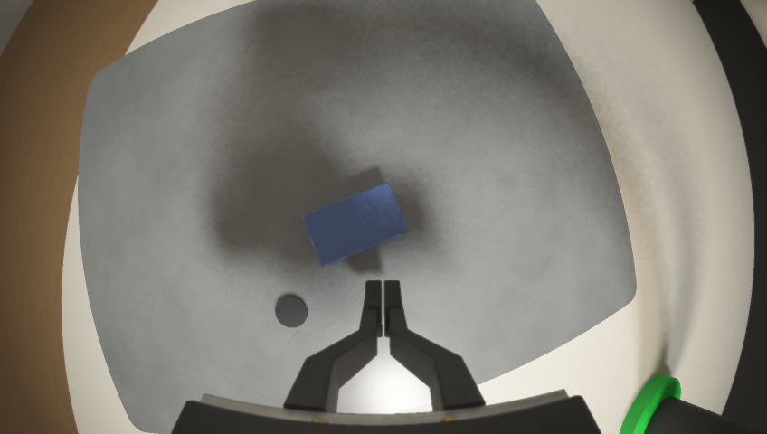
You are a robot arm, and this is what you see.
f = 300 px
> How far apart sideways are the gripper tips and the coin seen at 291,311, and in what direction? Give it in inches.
Left by 2 inches
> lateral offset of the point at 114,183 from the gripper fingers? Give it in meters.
Left by 0.19 meters
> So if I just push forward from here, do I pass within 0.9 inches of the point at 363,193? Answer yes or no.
No
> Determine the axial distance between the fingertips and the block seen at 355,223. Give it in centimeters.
2 centimeters
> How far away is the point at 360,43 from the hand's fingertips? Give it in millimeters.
159 millimeters
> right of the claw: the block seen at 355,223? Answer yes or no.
No
